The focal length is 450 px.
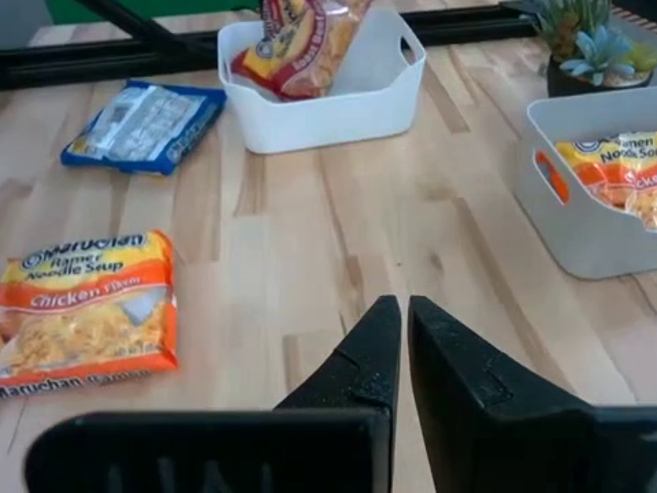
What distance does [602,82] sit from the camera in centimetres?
39.0

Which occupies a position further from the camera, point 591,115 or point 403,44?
point 403,44

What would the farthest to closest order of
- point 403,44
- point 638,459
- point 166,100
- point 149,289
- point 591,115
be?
point 403,44
point 166,100
point 591,115
point 149,289
point 638,459

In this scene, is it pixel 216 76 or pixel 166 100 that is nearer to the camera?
pixel 166 100

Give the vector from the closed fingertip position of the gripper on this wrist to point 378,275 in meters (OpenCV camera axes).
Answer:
(0.019, 0.005, 0.240)

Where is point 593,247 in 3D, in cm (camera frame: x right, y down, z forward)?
(18.7, 0.1, 29.7)

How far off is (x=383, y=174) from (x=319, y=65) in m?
0.136

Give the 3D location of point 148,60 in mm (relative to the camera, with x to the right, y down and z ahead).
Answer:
(-221, -229, 567)

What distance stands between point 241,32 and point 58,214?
10.02 inches

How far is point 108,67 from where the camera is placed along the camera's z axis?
1.864 feet

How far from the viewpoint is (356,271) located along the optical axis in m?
0.351

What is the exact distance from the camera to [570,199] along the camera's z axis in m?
0.301

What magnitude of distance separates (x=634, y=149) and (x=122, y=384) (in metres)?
0.434

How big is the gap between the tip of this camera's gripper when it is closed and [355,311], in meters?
0.221

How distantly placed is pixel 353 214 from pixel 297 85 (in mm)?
171

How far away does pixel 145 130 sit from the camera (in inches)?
18.05

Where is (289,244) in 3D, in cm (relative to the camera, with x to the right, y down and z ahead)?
(-3.1, -0.2, 37.6)

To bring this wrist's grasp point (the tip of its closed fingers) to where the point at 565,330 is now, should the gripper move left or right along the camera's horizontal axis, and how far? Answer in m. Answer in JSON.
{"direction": "right", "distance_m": 0.149}

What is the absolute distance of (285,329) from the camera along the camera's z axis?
12.71 inches

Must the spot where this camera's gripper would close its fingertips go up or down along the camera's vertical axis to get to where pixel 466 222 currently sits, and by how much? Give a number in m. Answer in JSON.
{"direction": "up", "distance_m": 0.038}

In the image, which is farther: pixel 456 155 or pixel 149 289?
pixel 456 155

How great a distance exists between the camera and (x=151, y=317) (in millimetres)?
315

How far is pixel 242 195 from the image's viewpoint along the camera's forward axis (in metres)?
0.421

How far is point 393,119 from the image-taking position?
44.9cm

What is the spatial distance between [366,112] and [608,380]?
12.11 inches

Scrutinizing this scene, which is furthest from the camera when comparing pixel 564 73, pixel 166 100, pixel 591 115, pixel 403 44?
pixel 403 44

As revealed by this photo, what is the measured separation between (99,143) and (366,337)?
449mm
